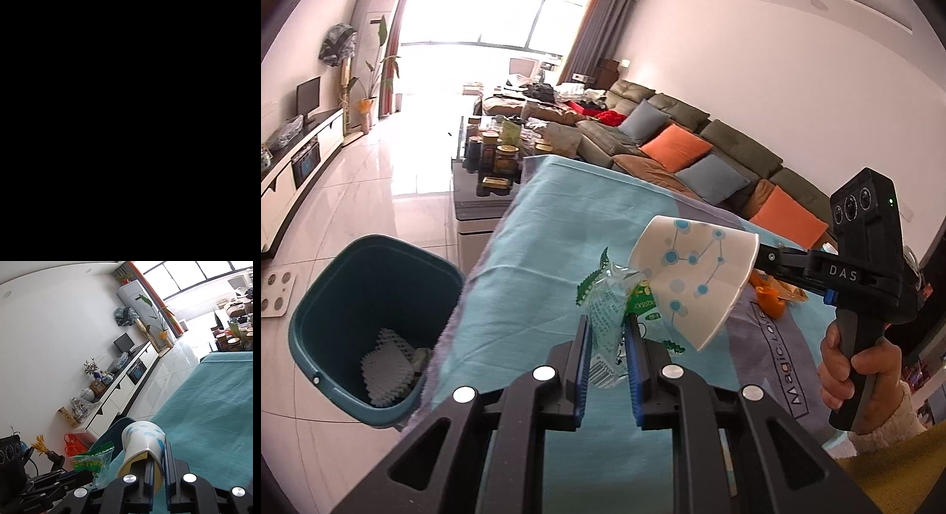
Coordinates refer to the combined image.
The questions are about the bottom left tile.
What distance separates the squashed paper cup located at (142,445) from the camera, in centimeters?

approx. 10.5 cm

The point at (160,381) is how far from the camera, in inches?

approx. 84.1 in

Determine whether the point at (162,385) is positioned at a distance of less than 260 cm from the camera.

yes

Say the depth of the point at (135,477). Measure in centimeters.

approx. 7.5 cm

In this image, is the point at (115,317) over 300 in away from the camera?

no

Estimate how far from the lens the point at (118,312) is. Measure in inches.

approx. 112.4 in

